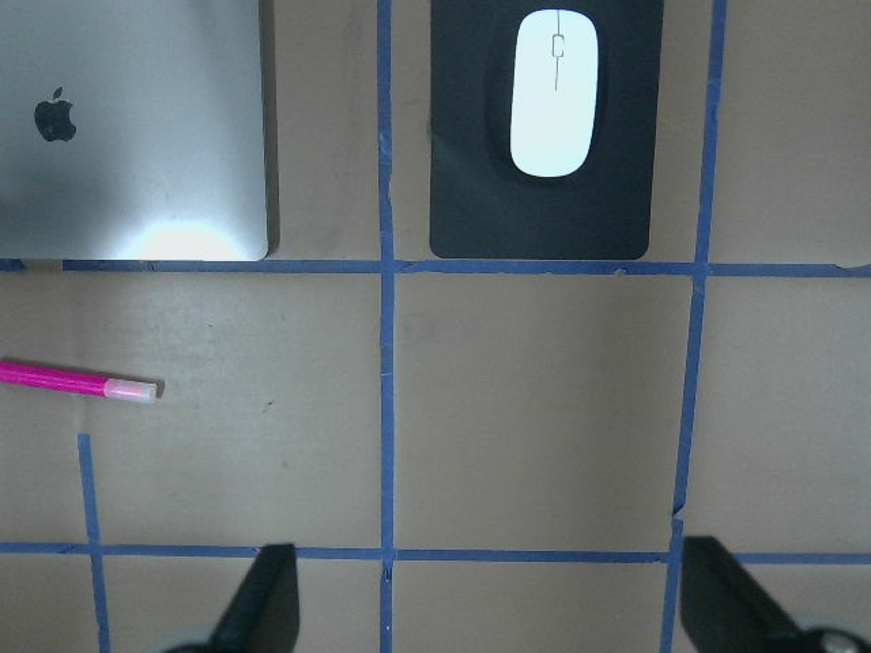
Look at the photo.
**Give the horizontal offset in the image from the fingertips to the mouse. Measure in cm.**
6.8 right

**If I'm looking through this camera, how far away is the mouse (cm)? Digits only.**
44.1

